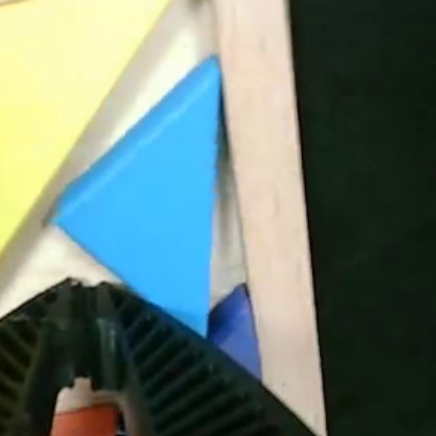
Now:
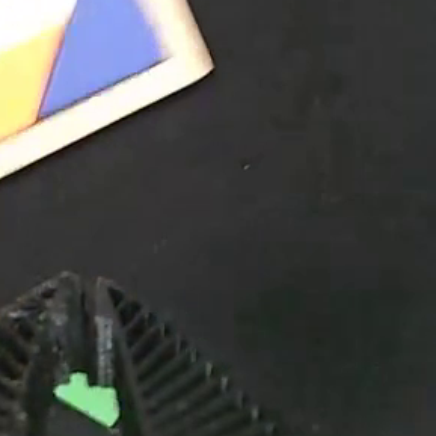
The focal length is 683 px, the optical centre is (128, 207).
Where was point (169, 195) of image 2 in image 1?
out of view
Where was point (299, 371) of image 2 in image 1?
out of view
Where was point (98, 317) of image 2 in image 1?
on the gripper
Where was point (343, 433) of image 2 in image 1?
out of view
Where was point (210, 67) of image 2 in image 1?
out of view
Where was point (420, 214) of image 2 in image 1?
out of view
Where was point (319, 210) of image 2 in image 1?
out of view
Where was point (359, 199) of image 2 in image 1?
out of view
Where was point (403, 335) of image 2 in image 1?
out of view
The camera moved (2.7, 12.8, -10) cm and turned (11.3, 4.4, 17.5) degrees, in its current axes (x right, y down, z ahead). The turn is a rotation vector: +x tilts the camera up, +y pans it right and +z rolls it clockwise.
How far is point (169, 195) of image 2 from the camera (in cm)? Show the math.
In image 1: out of view, so can't triangulate
Estimated depth ≈ 24.2 cm
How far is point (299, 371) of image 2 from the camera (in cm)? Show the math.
In image 1: out of view, so can't triangulate
Estimated depth ≈ 26.8 cm
